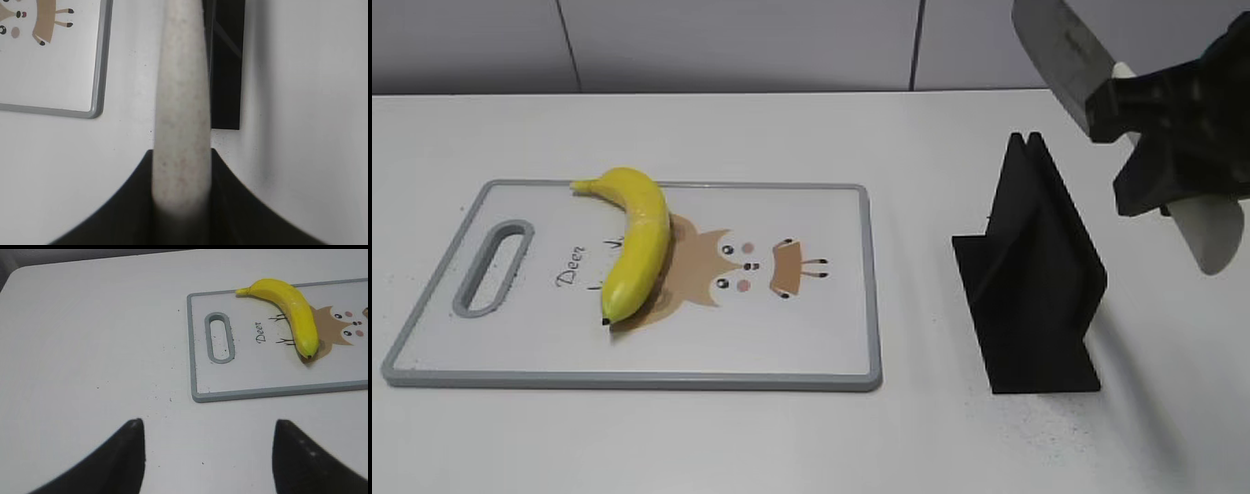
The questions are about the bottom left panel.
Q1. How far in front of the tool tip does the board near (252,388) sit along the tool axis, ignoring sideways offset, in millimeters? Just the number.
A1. 271

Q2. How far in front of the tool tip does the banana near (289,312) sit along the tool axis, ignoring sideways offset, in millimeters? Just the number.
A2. 370

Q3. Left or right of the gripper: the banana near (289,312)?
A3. right

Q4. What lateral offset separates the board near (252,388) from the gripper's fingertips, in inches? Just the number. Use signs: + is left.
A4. -2.4

